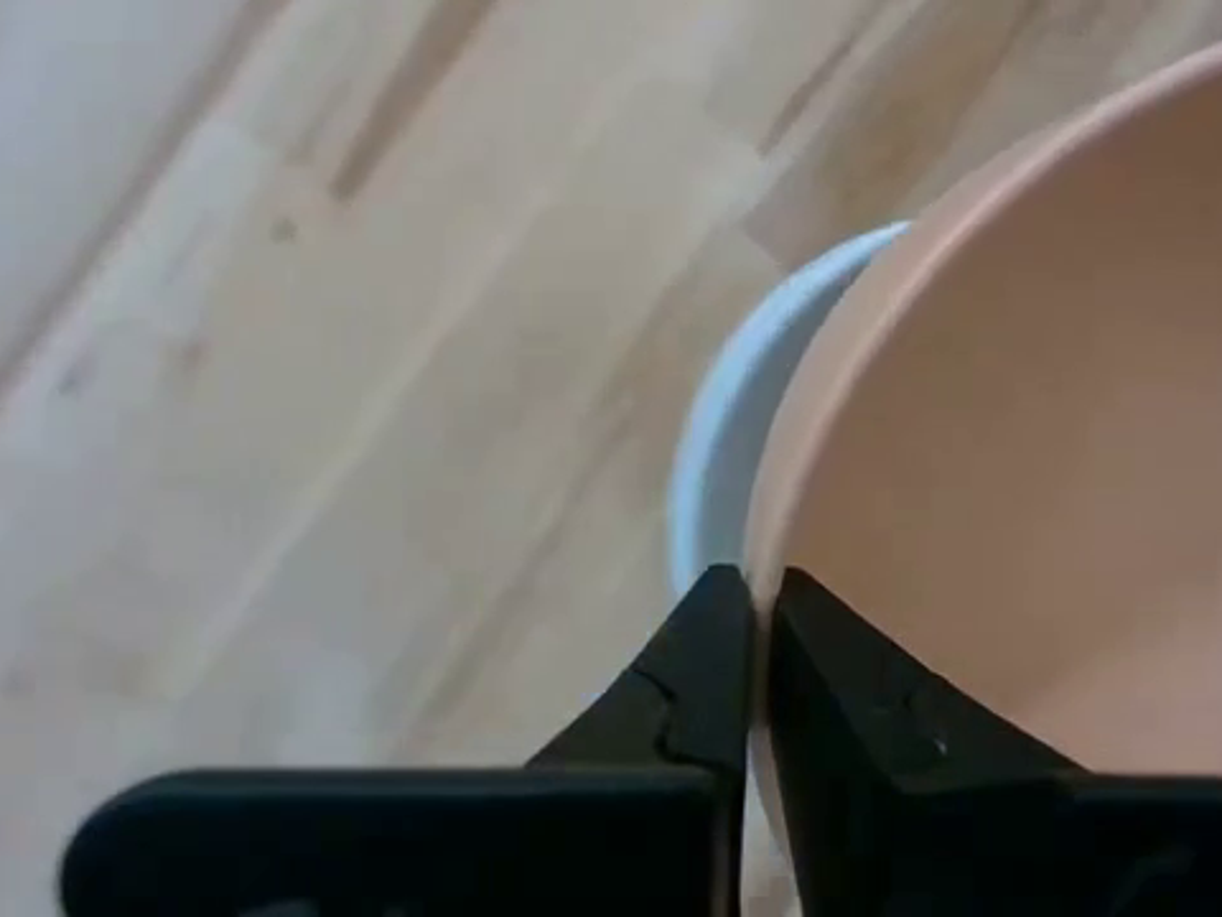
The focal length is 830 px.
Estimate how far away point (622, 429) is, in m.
0.261
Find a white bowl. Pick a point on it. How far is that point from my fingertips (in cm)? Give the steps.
Where the fingertips would meet: at (769, 610), depth: about 11.0 cm
White bowl: at (734, 406), depth: about 26.4 cm
Forward = object depth - fingertip depth = 26.4 - 11.0 = 15.4 cm
Right of the fingertips: about 0.3 cm
Down from the fingertips: about -3.8 cm
Distance = sqrt(forward^2 + right^2 + down^2) = sqrt(15.4^2 + 0.3^2 + (-3.8)^2) = 15.9 cm
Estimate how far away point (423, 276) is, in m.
0.241
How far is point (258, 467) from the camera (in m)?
0.244
